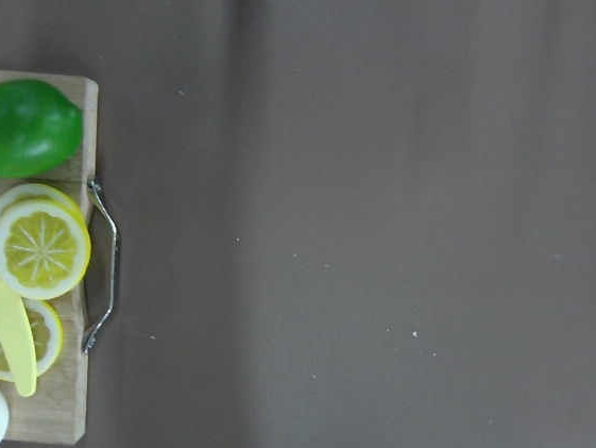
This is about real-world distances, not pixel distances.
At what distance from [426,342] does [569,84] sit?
0.632ft

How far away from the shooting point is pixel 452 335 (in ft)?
1.084

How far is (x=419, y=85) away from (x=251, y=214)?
0.450 ft

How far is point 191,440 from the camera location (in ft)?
1.118

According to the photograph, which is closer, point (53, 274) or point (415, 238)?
point (53, 274)

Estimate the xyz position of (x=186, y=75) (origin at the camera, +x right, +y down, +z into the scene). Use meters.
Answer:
(-0.071, -0.095, 0.318)

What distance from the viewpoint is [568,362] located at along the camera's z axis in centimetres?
33.0

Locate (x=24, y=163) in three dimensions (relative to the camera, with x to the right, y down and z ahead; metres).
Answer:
(-0.149, -0.033, 0.272)

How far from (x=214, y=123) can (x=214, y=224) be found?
6.5 centimetres

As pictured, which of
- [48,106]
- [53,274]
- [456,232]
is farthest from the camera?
[456,232]

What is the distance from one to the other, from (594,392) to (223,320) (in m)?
0.259

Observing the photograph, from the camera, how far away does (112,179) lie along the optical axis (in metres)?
0.325

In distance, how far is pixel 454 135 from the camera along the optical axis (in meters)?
0.318

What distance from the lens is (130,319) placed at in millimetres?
334

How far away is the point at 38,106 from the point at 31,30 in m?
0.085

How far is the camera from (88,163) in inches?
12.34

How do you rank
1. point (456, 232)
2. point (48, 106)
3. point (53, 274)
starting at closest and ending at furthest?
point (48, 106)
point (53, 274)
point (456, 232)

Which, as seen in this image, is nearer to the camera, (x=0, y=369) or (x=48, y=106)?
(x=48, y=106)

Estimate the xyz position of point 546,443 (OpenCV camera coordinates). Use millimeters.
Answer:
(173, 153, 336)

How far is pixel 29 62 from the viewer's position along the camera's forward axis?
31.9 centimetres

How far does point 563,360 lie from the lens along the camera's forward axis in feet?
1.084

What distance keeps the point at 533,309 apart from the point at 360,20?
0.222m

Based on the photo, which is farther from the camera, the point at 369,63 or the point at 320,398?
the point at 320,398
